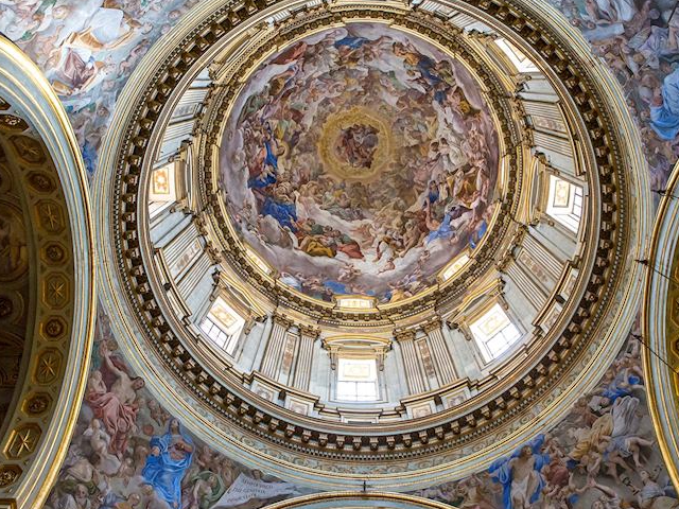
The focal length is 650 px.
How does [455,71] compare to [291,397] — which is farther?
[455,71]

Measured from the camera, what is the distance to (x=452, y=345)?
75.6 ft

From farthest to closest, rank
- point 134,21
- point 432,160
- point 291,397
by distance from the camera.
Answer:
1. point 432,160
2. point 291,397
3. point 134,21

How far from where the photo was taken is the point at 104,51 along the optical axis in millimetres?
13751

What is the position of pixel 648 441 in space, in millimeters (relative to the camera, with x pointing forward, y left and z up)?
(15507, -7413, -4488)

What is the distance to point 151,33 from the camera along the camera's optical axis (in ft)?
47.5

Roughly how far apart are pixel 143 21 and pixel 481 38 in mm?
11143

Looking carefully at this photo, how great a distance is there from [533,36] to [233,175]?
1513 centimetres

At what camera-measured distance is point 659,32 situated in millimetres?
13227

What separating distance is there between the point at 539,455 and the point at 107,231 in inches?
485

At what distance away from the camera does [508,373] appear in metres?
19.1

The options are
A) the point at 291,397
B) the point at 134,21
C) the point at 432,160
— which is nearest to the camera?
the point at 134,21

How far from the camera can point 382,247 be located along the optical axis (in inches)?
1186

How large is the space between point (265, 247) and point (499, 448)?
14.0 meters

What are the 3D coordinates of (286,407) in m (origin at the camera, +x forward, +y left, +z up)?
(19.83, 1.57, -4.61)

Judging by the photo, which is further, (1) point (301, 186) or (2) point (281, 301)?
(1) point (301, 186)

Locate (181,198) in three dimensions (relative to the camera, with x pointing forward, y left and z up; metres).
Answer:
(22.25, 5.31, 1.88)

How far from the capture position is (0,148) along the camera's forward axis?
13964mm

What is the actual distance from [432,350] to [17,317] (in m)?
13.5

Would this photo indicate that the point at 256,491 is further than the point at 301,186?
No

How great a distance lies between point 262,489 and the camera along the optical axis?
1702 centimetres

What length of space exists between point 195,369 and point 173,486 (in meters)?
3.17

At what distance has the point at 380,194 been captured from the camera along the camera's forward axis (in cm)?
3187
